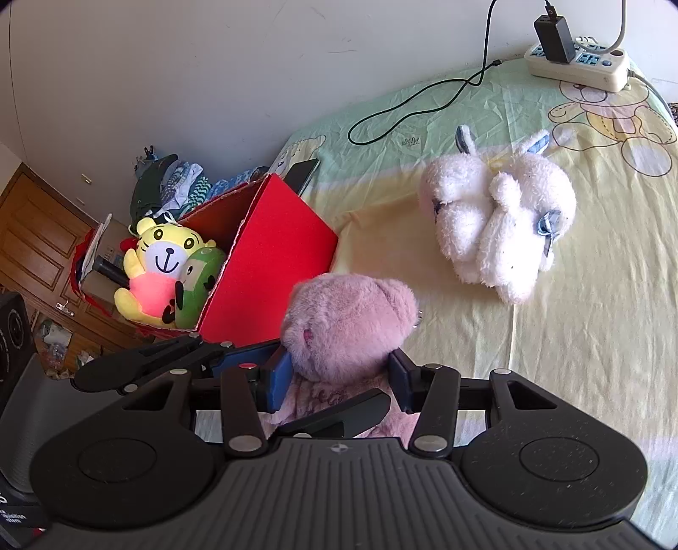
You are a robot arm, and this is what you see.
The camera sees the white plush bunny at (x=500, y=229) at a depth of 204mm.
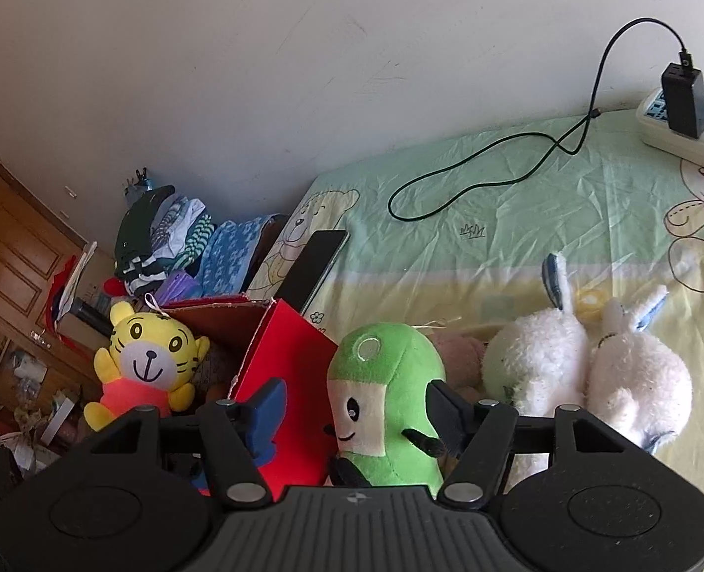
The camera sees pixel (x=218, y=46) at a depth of 517mm.
